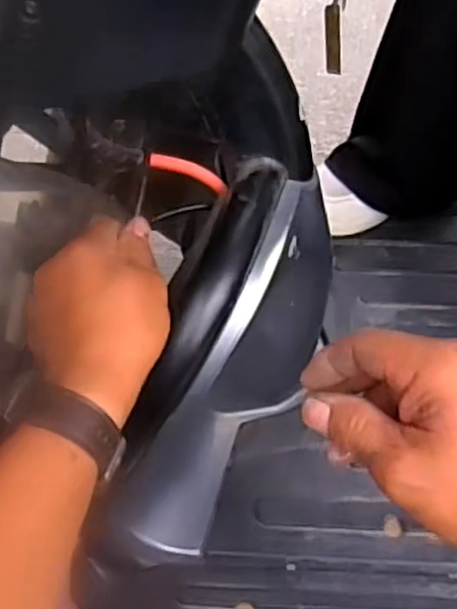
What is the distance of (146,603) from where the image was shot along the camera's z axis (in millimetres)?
555

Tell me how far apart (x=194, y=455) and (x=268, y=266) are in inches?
9.40

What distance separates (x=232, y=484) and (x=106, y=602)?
13.4 centimetres

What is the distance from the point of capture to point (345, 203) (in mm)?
766

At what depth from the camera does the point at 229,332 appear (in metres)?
0.435

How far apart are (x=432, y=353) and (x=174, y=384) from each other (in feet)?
0.592

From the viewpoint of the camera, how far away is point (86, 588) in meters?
0.554

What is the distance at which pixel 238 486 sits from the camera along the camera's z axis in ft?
1.968

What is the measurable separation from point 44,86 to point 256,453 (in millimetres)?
365

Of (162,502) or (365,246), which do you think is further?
(365,246)

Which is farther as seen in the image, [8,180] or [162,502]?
[162,502]

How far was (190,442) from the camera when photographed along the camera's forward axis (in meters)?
0.623

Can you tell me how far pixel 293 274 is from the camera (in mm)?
557

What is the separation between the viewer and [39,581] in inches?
12.44

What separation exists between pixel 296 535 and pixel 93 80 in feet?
1.319

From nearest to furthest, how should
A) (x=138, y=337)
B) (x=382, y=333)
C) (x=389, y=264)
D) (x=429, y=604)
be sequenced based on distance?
(x=382, y=333), (x=138, y=337), (x=429, y=604), (x=389, y=264)

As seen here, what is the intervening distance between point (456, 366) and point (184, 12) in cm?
22.6

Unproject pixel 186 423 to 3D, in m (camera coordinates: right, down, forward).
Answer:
(-0.038, 0.106, 0.630)

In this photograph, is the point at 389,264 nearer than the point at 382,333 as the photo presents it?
No

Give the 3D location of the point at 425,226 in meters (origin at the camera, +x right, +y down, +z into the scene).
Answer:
(0.231, -0.092, 0.816)

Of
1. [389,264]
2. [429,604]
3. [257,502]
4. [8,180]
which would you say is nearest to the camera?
[8,180]

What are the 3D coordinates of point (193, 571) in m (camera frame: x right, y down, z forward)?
(-0.028, 0.211, 0.567)

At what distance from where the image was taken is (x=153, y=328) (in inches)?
15.78
